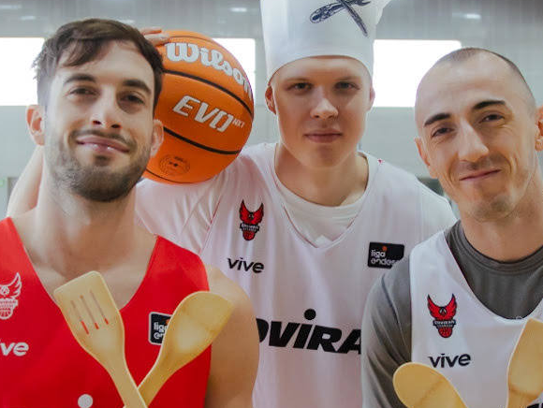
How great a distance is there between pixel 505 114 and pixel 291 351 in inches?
34.4

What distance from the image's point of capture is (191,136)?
2.44 metres

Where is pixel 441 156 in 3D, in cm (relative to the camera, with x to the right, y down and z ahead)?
(35, -10, 184)

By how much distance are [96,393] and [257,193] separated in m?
1.04

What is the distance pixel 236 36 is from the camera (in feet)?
85.7

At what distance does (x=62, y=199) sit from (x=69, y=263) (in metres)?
0.13

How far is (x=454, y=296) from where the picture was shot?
1.85 meters

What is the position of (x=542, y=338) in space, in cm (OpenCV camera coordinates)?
(43, 21, 138)

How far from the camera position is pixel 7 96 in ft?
86.9

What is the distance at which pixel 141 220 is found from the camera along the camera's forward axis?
2616 millimetres

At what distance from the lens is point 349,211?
2443 millimetres

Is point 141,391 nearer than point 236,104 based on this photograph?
Yes

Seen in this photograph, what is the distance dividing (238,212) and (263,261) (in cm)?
17

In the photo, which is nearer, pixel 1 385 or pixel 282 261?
pixel 1 385

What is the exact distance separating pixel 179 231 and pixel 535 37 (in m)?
26.3

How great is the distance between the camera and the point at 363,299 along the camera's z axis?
93.0 inches

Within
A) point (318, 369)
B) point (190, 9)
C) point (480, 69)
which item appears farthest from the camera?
point (190, 9)

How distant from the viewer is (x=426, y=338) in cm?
184

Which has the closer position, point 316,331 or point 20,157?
point 316,331

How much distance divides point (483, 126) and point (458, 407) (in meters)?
0.67

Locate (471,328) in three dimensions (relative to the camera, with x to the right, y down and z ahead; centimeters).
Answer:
(42, 26, 181)

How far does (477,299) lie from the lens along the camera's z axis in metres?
1.84

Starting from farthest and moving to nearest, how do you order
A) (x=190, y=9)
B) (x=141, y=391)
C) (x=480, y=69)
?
(x=190, y=9), (x=480, y=69), (x=141, y=391)
